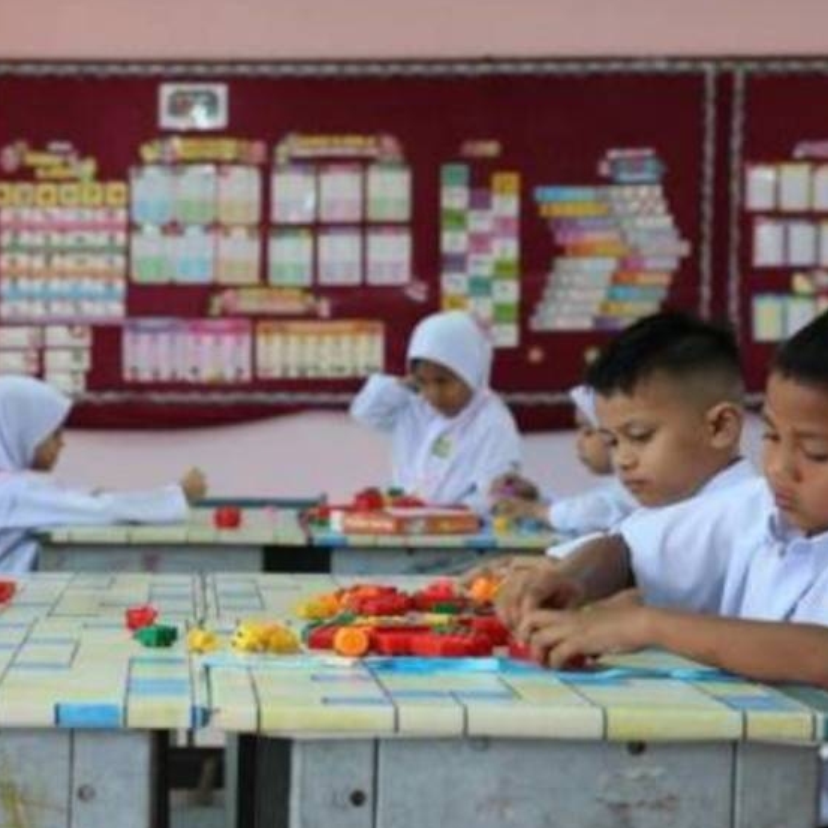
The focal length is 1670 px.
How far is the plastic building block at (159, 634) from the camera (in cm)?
191.8
